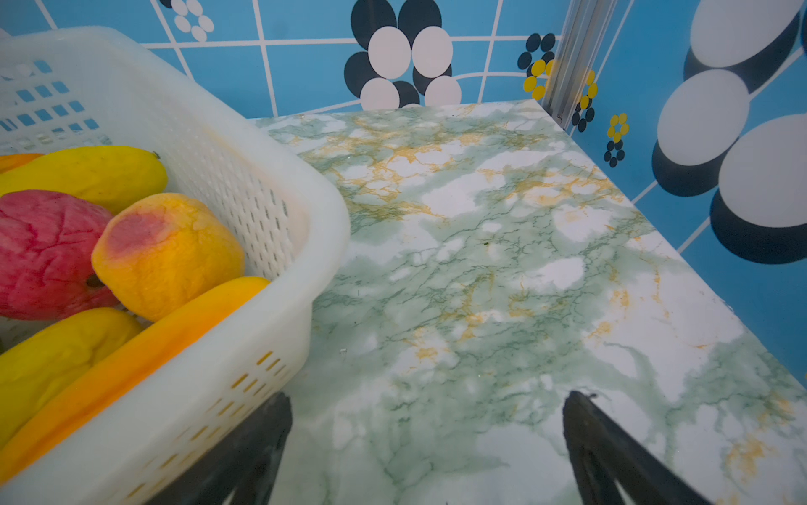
[request] Alignment to the yellow fruit seen at (110, 176), two components please: lateral and vertical. (in inches)
[reply] Left: 7.6 inches, up: 1.8 inches
[request] Seen from my wrist camera, is the orange-green fruit seen at (166, 253) above or below my line, and how far (inches)?
[reply] Up: 0.9 inches
[request] How far is the basket seen at (144, 446) laterally from where the fingertips are (inches)?
[reply] Left: 2.6 inches
[request] Report the distance the yellow fruit seen at (110, 176) lies ahead of the fingertips along the gripper's heading. (in inches)
[reply] ~4.6 inches
[request] State the lateral offset of the orange-green fruit seen at (166, 253) with respect to the gripper tips. (in inches)
[reply] Left: 4.8 inches
